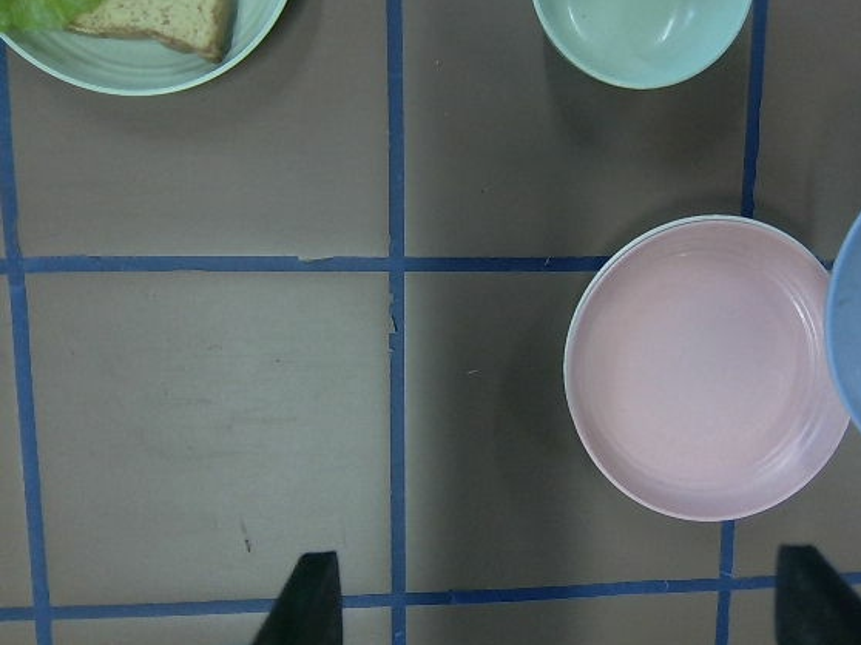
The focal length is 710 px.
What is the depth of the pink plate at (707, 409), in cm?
50.2
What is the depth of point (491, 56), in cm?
47.1
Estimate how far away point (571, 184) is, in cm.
48.7
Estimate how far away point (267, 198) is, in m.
0.470
